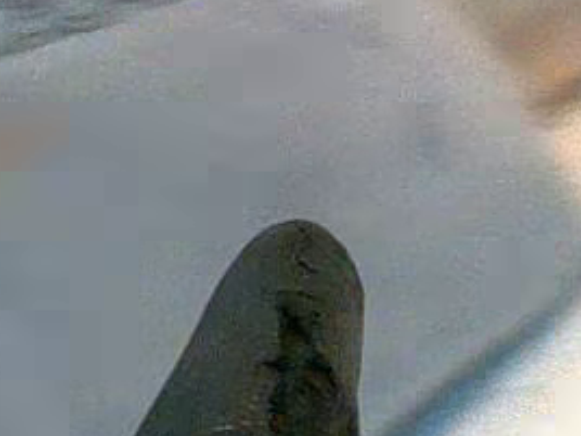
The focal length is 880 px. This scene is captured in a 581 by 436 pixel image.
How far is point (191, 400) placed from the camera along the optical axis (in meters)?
0.07

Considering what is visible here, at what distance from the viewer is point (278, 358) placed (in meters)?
0.07

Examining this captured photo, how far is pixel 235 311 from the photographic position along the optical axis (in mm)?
80

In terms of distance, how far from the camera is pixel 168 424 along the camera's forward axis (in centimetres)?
7.0

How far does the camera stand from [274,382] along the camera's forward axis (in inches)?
2.76

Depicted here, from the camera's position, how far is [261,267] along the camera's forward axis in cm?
8.7
